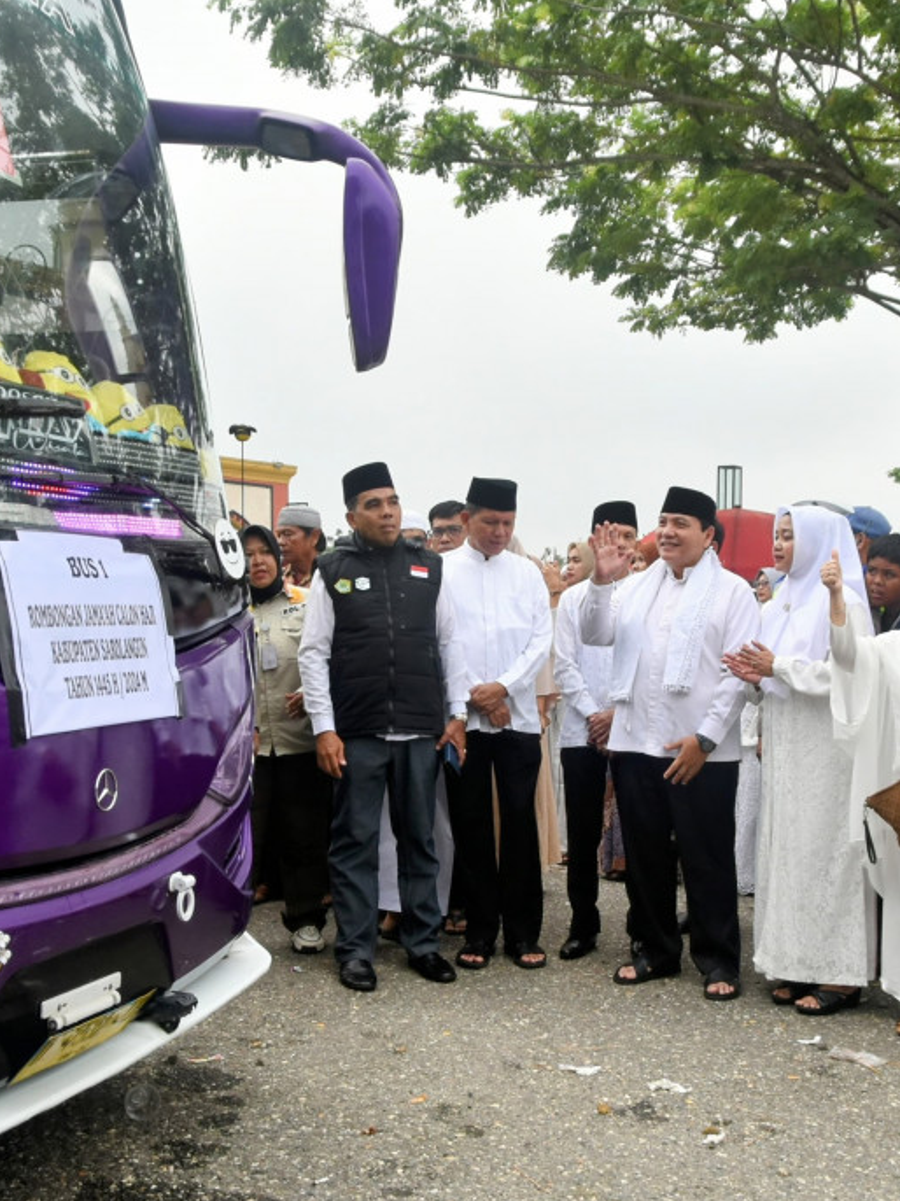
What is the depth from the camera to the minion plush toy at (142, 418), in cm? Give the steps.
Edges: (92, 385), (193, 447)
True span across the view ≈ 29.2 cm
Span in pixels = √((193 − 92)² + (447 − 385)²) = 119 px
Focal length ≈ 1340 px
Distance = focal length × true span ÷ span in pixels = 1340 × 29.2 ÷ 119 = 328.8 cm
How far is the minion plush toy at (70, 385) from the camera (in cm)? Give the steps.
Edges: (20, 369), (106, 431)
True span across the view ≈ 24.2 cm
Span in pixels = √((106 − 20)² + (431 − 369)²) = 106 px
Distance = focal length × true span ÷ span in pixels = 1340 × 24.2 ÷ 106 = 305.9 cm
